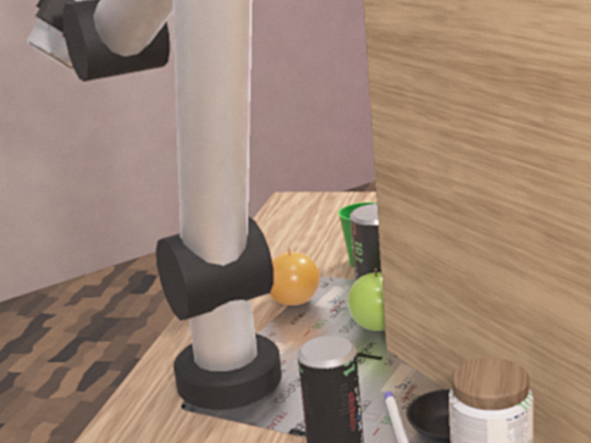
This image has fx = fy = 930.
How far does the can at <332, 411> sit from the jar at <491, 427>?

approx. 14.2 centimeters

The pencil at <398, 425> and the jar at <491, 427>: which of them is farther from the lens?

the pencil

what depth is the surface at <214, 167> at

approx. 88.9 centimeters

